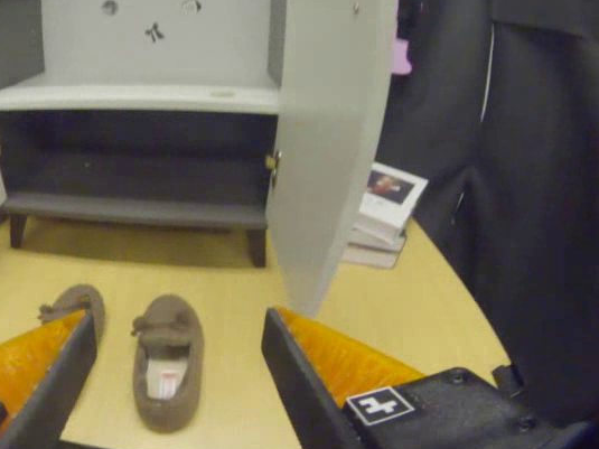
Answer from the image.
Any shoe cabinet in view? Return JSON.
Answer:
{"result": true}
How far away from the viewer does the surface at 69,283 sit, in inches? Return JSON.
Answer:
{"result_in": 19.0}
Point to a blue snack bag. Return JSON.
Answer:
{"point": null}
